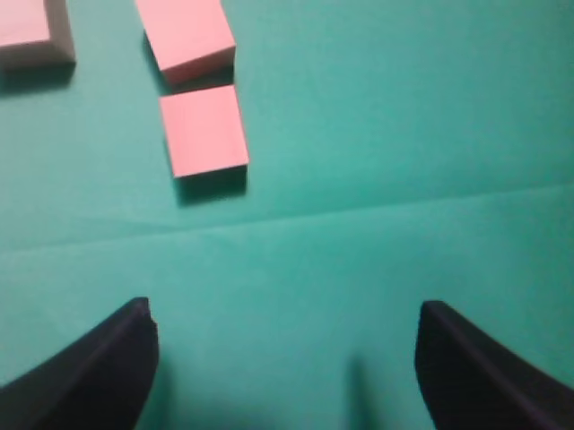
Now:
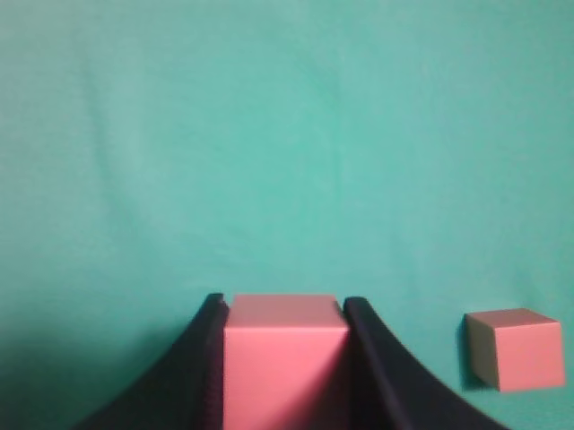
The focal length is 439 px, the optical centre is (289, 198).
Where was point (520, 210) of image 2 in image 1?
out of view
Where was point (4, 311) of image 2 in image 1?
out of view
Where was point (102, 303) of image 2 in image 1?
out of view
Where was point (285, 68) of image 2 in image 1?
out of view
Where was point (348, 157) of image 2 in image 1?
out of view
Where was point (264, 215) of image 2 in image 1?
out of view
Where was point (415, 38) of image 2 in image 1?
out of view
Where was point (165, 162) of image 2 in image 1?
out of view
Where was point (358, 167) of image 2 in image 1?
out of view
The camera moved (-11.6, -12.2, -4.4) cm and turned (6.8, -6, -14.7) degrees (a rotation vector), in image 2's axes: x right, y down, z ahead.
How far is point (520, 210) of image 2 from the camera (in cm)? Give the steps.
Match in image 1: out of view, so can't triangulate
Estimated depth ~ 24.5 cm
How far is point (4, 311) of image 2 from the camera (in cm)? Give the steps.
Match in image 1: out of view, so can't triangulate
Estimated depth ~ 23.3 cm
